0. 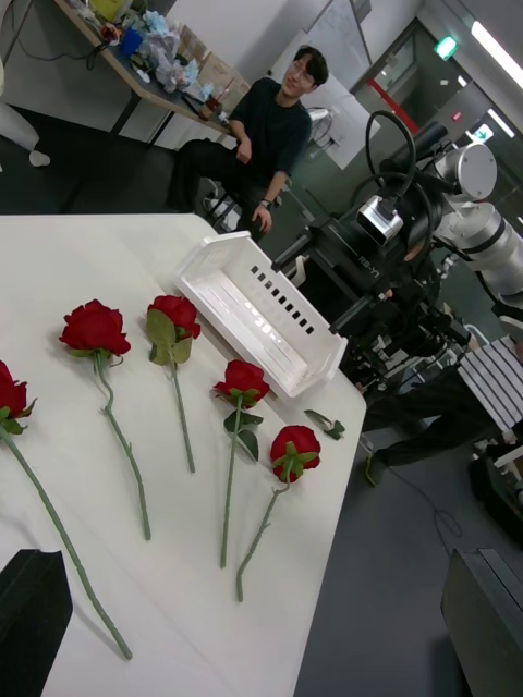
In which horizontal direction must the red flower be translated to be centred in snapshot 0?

right

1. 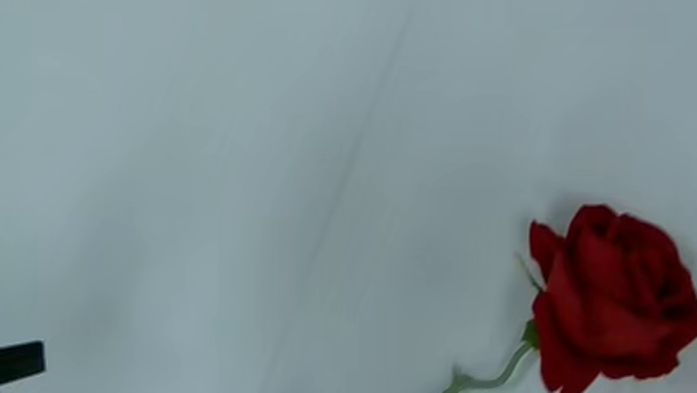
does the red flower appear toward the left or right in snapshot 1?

right

